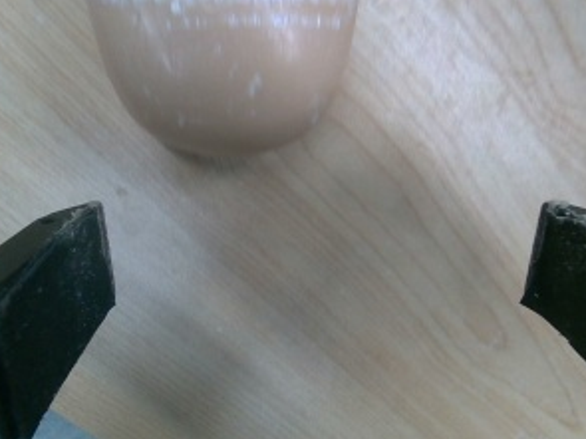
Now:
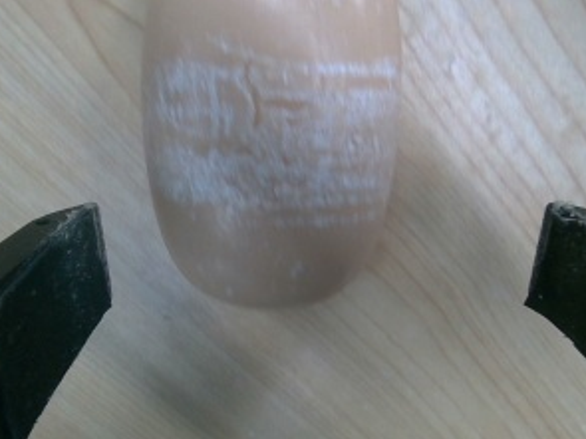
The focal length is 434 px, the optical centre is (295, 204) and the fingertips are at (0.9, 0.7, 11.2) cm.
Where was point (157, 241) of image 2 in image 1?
[103, 84]
